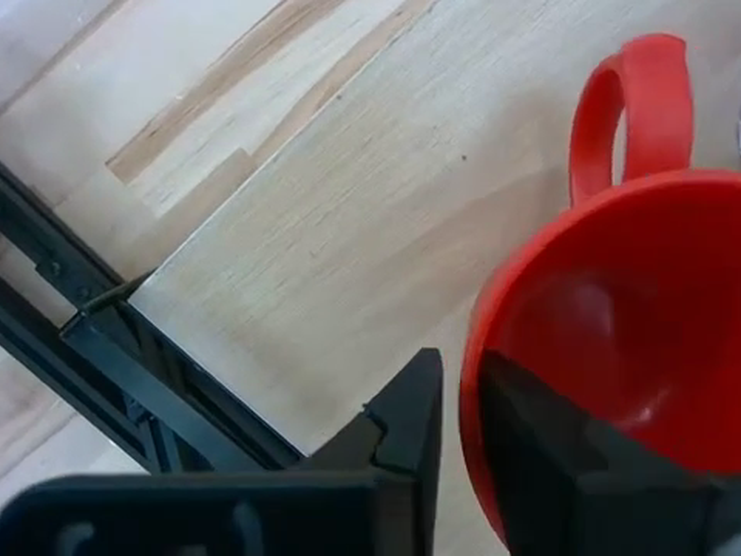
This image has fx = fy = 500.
Would someone who claims the red mug near (697, 303) lies left of the image centre be mistaken?
(A) no (B) yes
Answer: (B)
If you counted objects on each side of the photo's vertical midline, which side's count, left or right, would include the red mug near (697, 303)?
(A) right (B) left
Answer: (A)
